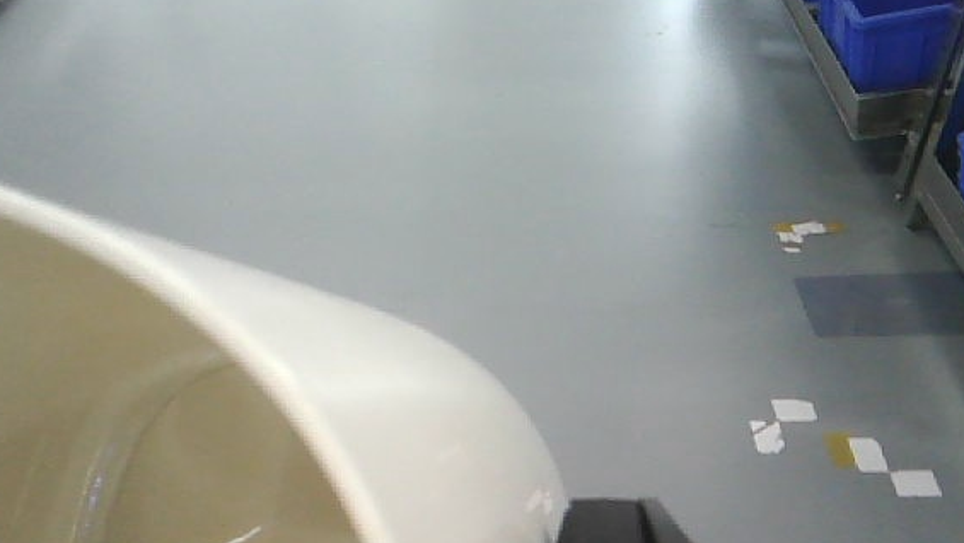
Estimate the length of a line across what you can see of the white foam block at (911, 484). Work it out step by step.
Physical size ~ 6.5 cm
Edges: (894, 484), (937, 484)
Size in pixels = 937 - 894 = 43 px
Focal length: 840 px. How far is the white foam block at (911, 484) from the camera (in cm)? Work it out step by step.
Distance from the camera = focal length * physical size / size in pixels = 840 * 6.5 / 43 = 127.0 cm
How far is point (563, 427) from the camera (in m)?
1.410
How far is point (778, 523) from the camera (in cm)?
127.4
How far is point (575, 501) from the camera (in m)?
0.125
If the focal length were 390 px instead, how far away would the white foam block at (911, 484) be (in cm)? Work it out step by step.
Distance from the camera = focal length * physical size / size in pixels = 390 * 6.5 / 43 = 59.0 cm
